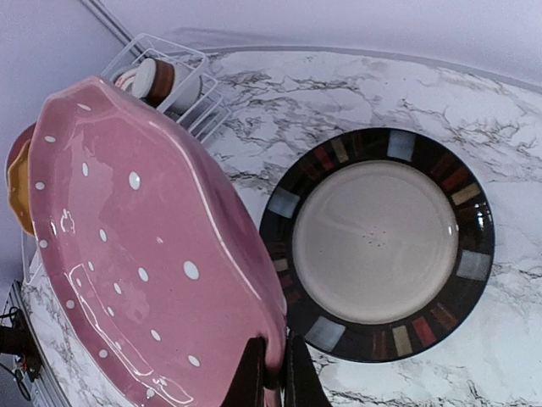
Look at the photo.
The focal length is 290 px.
From where this photo was taken, how far away is point column 21, row 233 in centimetres? Answer in JSON.
Answer: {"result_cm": 57.1}
closest to cam between the black plate near column 470, row 263 and point column 321, row 276? Answer in JSON.
Answer: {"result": "black plate near column 470, row 263"}
depth from camera for point column 487, row 141
(in centimetres) Answer in JSON.
Answer: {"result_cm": 24.7}
Report the depth value at point column 96, row 12. (in centimetres) Answer in JSON.
Answer: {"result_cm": 55.2}
So how far away from us is point column 334, row 206 in this picture in centimetres? Answer in JSON.
Answer: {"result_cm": 28.5}
Could you check which is nearer to the camera, point column 196, row 20 or point column 48, row 195? Answer in JSON.
Answer: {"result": "point column 48, row 195"}
what is distance between the black plate near column 470, row 263 and point column 334, row 206
(in centimetres) Answer in JSON.
Answer: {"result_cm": 14.2}
Let me check the distance from point column 487, row 141 to point column 48, row 195. (in centimetres) Answer in JSON.
Answer: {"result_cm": 39.9}
